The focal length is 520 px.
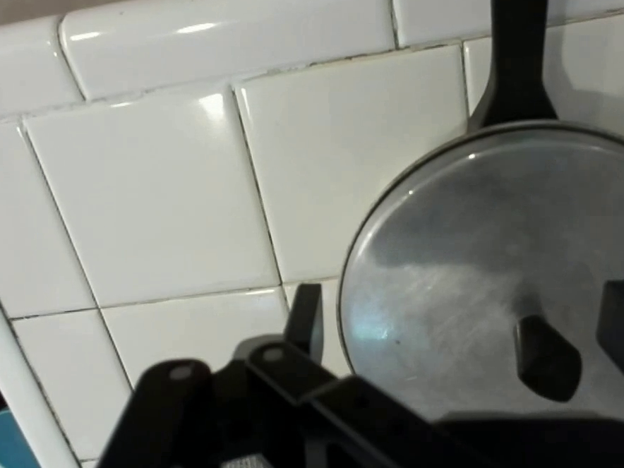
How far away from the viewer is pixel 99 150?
28.0 centimetres

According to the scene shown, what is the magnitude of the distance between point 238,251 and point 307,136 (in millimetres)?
75

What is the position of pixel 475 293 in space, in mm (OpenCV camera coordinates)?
(64, 23, 198)

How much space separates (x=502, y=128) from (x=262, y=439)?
0.458 ft

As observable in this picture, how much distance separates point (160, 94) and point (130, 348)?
0.153 meters

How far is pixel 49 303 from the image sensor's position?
1.048ft

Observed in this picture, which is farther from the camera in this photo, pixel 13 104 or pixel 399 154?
pixel 13 104

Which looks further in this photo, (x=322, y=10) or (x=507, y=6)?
(x=322, y=10)

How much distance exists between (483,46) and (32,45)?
0.213m

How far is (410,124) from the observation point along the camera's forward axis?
25.0 centimetres

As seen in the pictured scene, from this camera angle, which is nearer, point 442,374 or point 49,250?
point 442,374

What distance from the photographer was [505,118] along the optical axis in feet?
0.667

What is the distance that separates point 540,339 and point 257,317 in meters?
0.167

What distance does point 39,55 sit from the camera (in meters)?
0.265

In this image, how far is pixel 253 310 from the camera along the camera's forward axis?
30.2 centimetres

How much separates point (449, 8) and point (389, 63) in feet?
0.116

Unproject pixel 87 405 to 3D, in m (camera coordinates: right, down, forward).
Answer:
(-0.141, 0.109, 0.345)

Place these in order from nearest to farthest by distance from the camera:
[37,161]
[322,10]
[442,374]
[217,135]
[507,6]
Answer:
[507,6]
[442,374]
[322,10]
[217,135]
[37,161]

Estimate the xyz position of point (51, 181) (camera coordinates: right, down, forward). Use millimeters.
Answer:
(-136, -28, 290)

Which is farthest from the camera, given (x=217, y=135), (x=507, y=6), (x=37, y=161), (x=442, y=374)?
(x=37, y=161)

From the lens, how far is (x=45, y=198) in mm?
295

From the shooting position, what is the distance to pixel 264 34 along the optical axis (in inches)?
9.62

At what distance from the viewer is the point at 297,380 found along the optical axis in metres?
0.106
